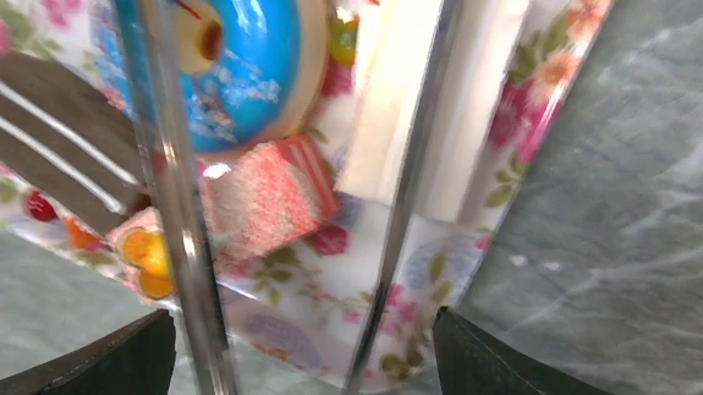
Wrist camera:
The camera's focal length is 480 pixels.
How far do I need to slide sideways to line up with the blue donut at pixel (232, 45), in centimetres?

left by 1.8 centimetres

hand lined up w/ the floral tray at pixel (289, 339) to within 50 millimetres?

yes

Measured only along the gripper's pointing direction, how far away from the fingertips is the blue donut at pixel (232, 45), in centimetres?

4.3 centimetres

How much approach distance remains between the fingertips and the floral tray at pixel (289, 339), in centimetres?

0.9 centimetres

